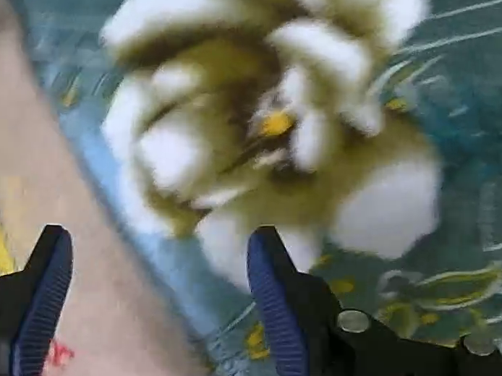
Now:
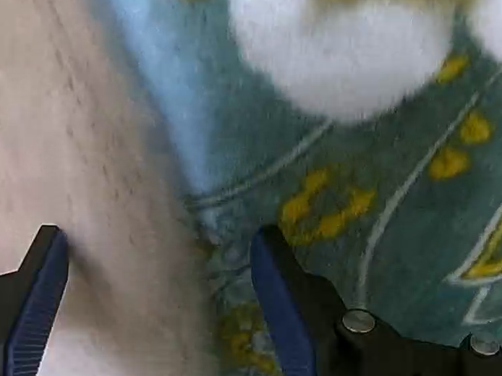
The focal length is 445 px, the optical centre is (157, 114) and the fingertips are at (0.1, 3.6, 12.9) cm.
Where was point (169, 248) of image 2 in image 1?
[185, 365]
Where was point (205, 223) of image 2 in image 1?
[208, 352]
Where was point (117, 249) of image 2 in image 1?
[156, 368]
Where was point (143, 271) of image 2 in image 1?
out of view
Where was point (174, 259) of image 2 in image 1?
[189, 371]
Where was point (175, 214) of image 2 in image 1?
[188, 348]
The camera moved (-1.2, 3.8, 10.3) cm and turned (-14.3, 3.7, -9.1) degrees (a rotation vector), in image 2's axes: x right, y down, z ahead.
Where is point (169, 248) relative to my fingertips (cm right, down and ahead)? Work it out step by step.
Same point in image 1: (185, 365)
Lens distortion: too large to triangulate
Depth by eye ≈ 12.2 cm
Right of the camera = (x - centre x) * depth / focal length = (169 - 157) * 12.2 / 445 = 0.3 cm
Down from the camera = (y - centre y) * depth / focal length = (248 - 114) * 12.2 / 445 = 3.7 cm
Offset = (right, down, depth) - fingertips = (0.3, 3.7, 12.2) - (0.1, 3.6, 12.9) = (0.2, 0.1, -0.7) cm
Would closing now pinch that exact spot? yes
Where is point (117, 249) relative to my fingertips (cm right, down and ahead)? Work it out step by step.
Same point in image 1: (156, 368)
Lens distortion: too large to triangulate
Depth by eye ≈ 12.6 cm
Right of the camera ≈ -1.2 cm
Down from the camera ≈ 4.0 cm
Offset = (right, down, depth) - fingertips = (-1.2, 4.0, 12.6) - (0.1, 3.6, 12.9) = (-1.3, 0.4, -0.3) cm
Would closing now pinch that exact spot? yes
